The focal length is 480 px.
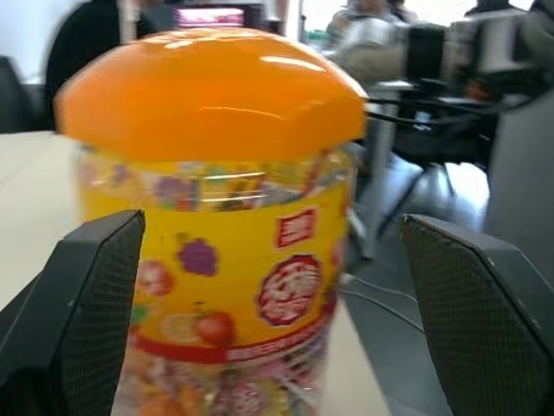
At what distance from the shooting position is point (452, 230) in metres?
0.091

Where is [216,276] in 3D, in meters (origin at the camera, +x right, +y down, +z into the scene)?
(-0.024, 0.027, 0.192)

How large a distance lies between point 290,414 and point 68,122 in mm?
176

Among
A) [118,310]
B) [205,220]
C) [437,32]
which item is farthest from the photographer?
[437,32]

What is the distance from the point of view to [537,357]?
63 mm

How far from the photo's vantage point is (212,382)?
0.222 meters

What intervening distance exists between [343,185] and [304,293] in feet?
0.161

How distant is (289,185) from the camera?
0.610ft

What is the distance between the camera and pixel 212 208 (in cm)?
18.1

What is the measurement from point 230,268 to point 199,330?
35 mm

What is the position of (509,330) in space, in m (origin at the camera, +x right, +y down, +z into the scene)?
(0.031, 0.017, 0.068)

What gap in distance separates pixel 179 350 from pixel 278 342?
44 mm

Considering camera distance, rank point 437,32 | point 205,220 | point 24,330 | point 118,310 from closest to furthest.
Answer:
point 24,330 → point 118,310 → point 205,220 → point 437,32

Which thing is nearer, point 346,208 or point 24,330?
point 24,330

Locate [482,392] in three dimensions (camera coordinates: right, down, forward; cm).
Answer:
(3.0, 2.7, 7.3)

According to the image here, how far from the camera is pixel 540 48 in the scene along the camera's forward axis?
37.6 cm

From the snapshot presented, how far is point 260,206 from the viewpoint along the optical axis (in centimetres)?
18.3

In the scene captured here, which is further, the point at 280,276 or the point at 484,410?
the point at 280,276

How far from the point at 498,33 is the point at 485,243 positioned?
1.218ft

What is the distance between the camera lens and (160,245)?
0.189 meters

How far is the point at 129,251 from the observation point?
9.1 centimetres

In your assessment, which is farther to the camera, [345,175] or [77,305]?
[345,175]

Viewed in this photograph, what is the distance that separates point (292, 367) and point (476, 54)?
31.0 centimetres
